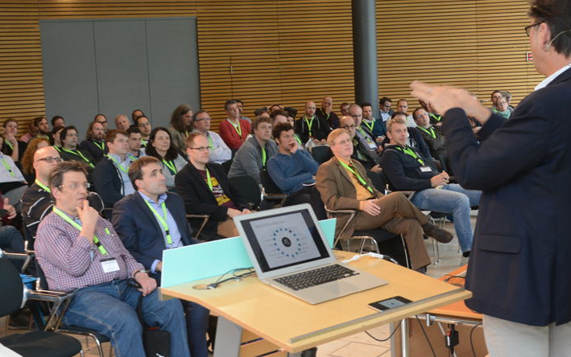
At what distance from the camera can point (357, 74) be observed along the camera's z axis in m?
11.2

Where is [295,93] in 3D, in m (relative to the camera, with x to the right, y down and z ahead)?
(0.20, -1.69, 13.24)

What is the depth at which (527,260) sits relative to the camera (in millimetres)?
1932

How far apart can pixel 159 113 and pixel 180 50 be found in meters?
1.28

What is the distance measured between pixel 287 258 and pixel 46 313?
1.93 m

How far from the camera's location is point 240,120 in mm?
9948

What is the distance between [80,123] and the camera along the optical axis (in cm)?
1165

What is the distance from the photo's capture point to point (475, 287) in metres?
2.05

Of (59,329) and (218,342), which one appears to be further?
(59,329)

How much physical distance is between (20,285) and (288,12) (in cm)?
1063

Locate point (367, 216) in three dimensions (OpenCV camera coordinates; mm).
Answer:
(637, 300, 5177)

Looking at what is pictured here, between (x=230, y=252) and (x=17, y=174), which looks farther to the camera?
(x=17, y=174)

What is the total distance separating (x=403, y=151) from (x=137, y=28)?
7433 millimetres

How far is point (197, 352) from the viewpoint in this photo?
3562 millimetres

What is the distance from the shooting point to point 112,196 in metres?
5.87

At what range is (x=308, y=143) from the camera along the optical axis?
31.4ft

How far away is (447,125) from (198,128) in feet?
22.5

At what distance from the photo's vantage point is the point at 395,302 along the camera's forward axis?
1.95 metres

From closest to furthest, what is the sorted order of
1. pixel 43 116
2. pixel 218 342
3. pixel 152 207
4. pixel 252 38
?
pixel 218 342
pixel 152 207
pixel 43 116
pixel 252 38

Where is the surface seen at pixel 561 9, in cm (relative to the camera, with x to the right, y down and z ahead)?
(79, -49, 197)

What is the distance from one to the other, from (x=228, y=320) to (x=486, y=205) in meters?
0.87

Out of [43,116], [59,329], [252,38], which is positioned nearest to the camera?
[59,329]

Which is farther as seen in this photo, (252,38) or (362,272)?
(252,38)
